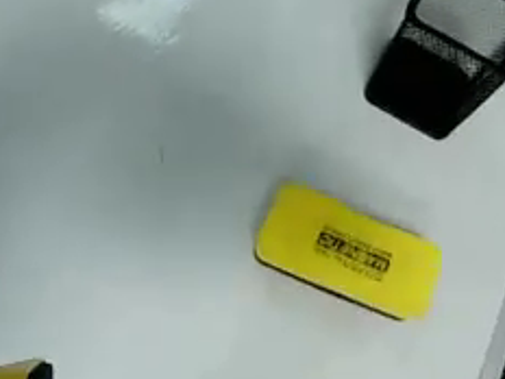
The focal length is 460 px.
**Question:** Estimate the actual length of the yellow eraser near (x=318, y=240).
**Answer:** 10.9 centimeters

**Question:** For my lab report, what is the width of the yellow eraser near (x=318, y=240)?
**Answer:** 4.9 centimeters

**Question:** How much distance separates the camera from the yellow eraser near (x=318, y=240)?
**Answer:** 26.4 centimeters

